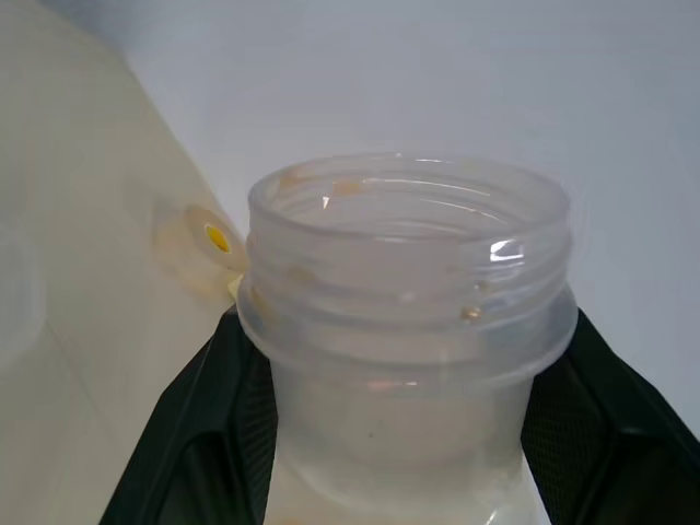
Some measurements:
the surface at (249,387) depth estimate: 6.4 cm.
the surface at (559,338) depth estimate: 7.1 cm.
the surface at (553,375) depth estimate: 6.8 cm.
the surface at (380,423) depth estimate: 7.1 cm.
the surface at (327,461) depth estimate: 7.9 cm.
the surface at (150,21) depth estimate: 83.2 cm.
